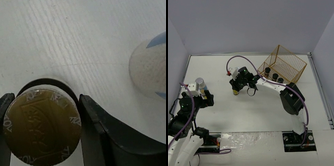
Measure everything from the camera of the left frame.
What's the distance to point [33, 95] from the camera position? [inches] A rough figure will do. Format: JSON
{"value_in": 4}

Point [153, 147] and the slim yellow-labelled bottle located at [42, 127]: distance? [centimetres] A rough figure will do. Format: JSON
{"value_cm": 6}

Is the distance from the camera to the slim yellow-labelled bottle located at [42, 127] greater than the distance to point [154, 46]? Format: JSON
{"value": false}

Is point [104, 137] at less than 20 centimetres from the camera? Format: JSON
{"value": true}

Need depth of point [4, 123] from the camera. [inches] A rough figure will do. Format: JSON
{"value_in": 4}

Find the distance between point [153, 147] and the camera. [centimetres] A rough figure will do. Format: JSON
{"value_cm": 4}

